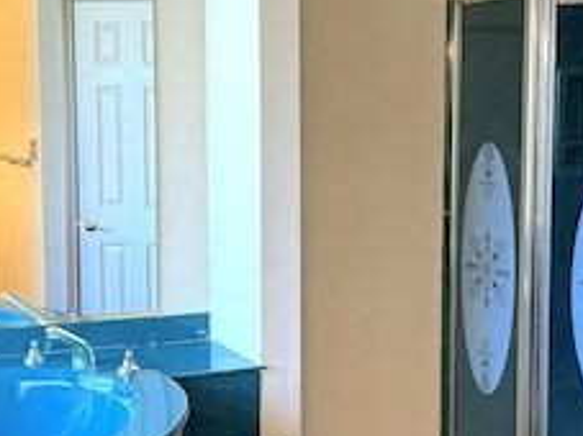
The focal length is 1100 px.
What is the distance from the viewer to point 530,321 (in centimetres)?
348

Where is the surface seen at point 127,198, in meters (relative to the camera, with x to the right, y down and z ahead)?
(-0.49, -0.06, 3.38)

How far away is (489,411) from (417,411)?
0.25 meters

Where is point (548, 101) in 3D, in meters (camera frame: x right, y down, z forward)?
(0.82, -0.37, 3.42)

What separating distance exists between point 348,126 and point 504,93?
54 centimetres

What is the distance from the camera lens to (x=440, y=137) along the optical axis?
3660 millimetres

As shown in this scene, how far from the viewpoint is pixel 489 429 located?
370 cm

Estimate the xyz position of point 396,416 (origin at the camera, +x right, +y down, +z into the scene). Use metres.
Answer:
(0.36, 0.67, 3.68)

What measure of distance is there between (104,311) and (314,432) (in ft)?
2.55

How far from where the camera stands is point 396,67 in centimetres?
356

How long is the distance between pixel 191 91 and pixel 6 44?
0.54m

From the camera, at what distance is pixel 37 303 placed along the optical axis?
3361mm

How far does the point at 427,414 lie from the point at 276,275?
94cm

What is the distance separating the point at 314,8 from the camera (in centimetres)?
343

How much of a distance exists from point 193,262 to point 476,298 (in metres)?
0.97

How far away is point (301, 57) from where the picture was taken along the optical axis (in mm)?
3393

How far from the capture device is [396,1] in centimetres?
354

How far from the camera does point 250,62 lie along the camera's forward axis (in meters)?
3.06
